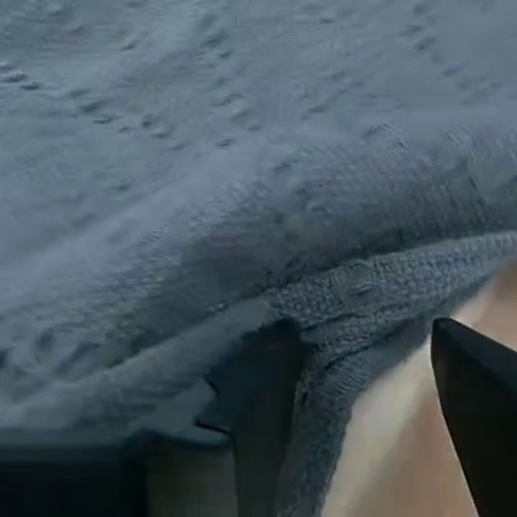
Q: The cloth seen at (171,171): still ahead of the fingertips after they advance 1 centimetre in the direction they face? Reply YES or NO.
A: YES
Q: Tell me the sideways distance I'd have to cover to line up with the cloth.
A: left 5.0 centimetres
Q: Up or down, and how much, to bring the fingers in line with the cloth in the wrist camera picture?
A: up 3.7 centimetres
